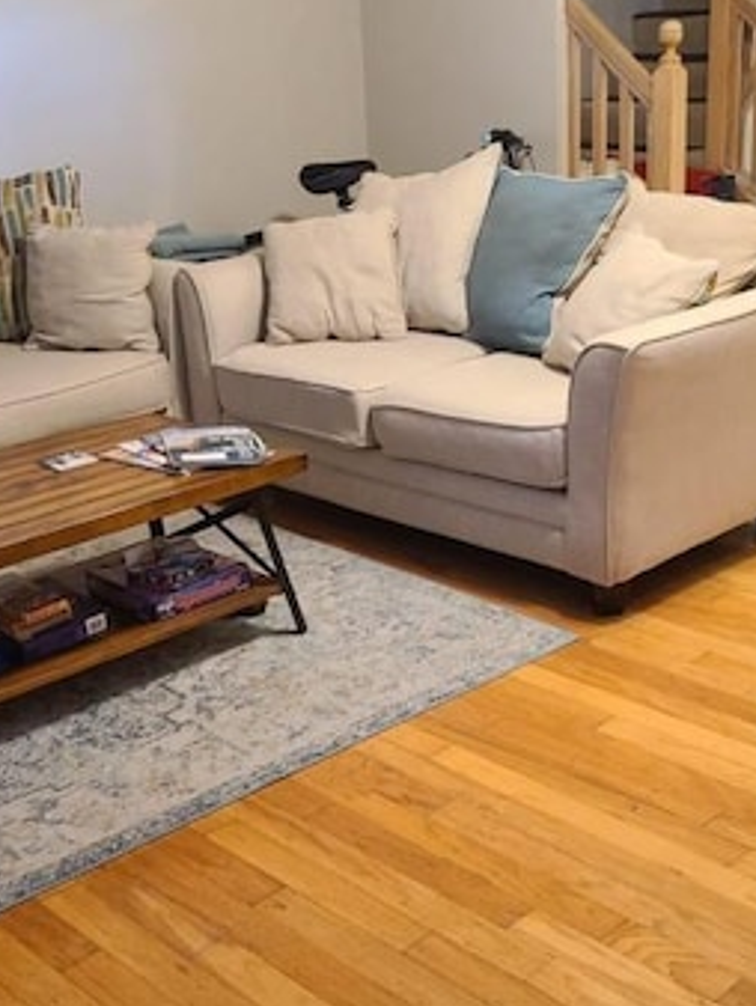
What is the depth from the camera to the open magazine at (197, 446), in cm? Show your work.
Edge pixels: (103, 454), (269, 449)
Real size across the view ≈ 35.2 cm
Apparent size = √((269 - 103)² + (454 - 449)²) = 166 px
Focal length ≈ 1390 px
Distance from the camera = focal length × real size / apparent size = 1390 × 35.2 / 166 = 294.7 cm
